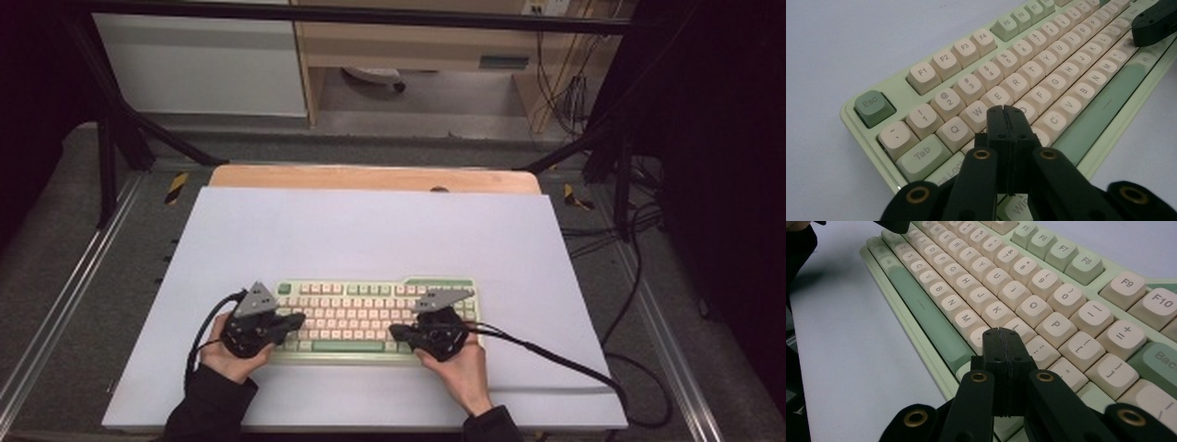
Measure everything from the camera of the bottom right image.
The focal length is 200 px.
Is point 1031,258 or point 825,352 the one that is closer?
point 1031,258

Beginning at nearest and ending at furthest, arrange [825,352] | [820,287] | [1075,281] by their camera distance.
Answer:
1. [1075,281]
2. [825,352]
3. [820,287]

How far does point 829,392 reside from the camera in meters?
0.158

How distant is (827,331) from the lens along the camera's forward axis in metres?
0.194

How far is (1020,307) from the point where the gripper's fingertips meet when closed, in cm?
3.3

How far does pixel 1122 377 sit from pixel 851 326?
21.6 centimetres

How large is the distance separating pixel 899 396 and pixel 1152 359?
0.153 meters

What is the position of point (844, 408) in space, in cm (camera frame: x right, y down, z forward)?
(-10.2, 5.7, 14.8)

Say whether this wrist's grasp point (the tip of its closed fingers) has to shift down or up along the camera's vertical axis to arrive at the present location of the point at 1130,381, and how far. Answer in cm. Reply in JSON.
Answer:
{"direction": "down", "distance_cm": 1.8}

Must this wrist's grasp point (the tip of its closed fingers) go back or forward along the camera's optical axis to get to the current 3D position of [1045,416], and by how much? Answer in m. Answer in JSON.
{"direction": "back", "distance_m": 0.059}

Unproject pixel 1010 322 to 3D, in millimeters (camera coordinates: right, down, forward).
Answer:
(18, -5, 125)

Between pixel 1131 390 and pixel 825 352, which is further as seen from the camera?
pixel 825 352

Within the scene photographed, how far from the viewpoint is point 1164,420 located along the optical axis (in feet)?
0.278

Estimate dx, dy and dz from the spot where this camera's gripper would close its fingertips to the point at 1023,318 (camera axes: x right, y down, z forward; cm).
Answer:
(1.8, -1.4, 1.7)

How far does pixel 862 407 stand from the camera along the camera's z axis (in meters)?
0.146

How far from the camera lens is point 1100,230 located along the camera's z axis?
0.197 metres

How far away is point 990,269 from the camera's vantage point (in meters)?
0.153

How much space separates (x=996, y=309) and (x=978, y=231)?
0.084 m

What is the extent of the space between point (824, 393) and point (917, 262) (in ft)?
0.432

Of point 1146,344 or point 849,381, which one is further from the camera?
point 849,381

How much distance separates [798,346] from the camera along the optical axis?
0.191m

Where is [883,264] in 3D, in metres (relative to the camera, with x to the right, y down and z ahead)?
(-0.092, -0.063, 0.188)

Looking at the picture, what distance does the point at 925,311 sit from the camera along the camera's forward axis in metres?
0.145

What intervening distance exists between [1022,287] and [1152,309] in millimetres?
72

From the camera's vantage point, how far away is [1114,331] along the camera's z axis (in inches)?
4.17

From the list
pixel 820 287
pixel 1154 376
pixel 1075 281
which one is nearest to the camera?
pixel 1154 376

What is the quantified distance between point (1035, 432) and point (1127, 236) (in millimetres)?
210
